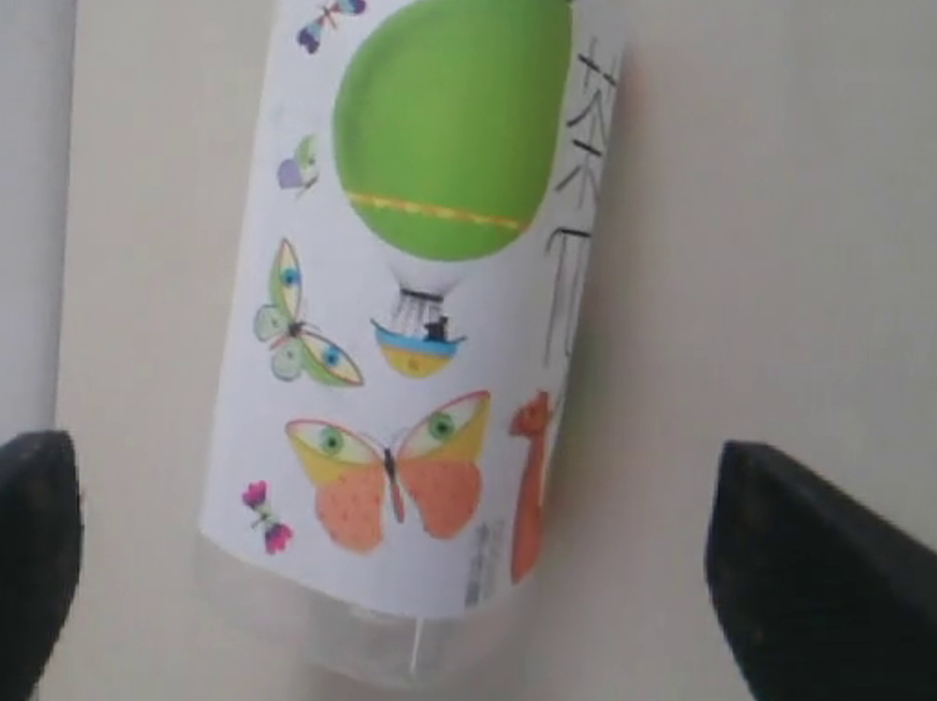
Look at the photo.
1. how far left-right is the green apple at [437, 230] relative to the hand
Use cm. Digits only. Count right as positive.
0.5
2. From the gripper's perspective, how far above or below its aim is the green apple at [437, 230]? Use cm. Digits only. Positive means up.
2.4
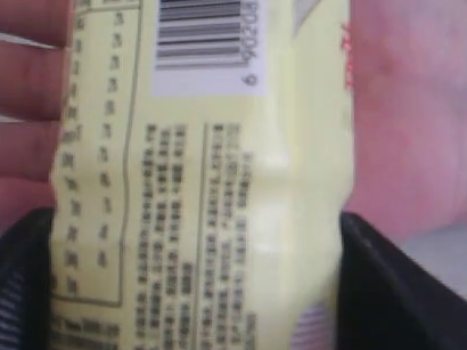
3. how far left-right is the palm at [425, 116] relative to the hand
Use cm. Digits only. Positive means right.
5.6
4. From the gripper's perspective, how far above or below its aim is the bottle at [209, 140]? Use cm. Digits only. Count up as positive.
3.6
